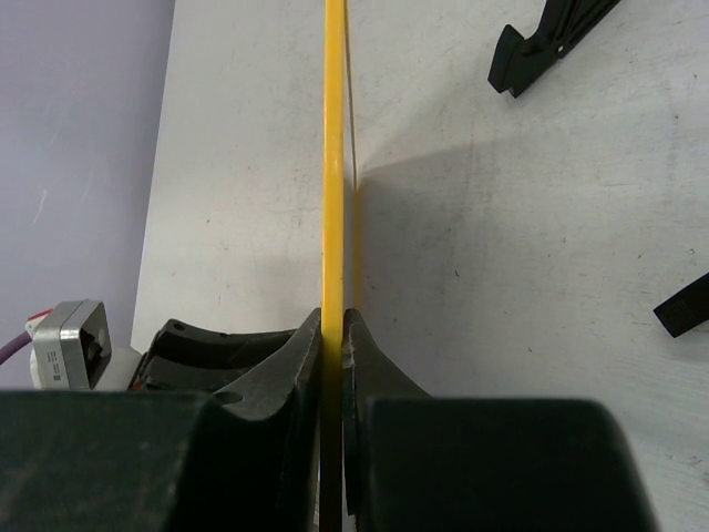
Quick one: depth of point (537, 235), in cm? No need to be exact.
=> 23
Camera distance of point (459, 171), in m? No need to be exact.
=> 0.27
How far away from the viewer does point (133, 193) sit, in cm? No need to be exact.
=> 75
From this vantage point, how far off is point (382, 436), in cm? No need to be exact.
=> 3
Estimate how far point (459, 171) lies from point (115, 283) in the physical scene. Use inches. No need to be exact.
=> 27
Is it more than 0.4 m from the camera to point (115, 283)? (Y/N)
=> Y
